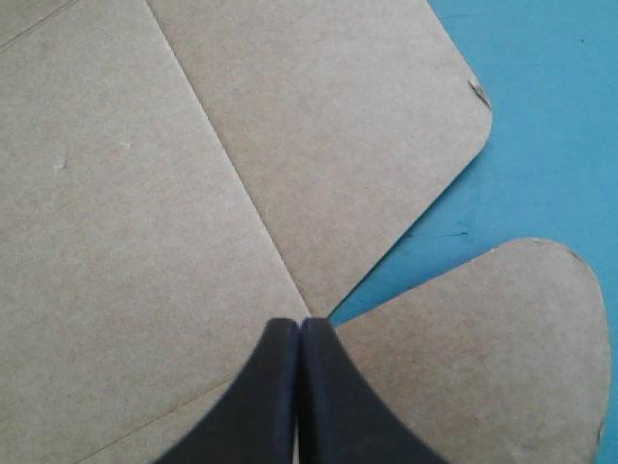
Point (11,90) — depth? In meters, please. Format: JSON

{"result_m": 0.253}

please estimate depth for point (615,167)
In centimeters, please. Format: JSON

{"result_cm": 20.1}

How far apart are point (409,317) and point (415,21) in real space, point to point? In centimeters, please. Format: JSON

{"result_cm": 11.5}

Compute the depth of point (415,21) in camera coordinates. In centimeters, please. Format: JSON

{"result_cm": 21.9}

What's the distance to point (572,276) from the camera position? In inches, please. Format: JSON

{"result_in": 7.9}

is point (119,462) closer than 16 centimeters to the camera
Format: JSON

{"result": false}

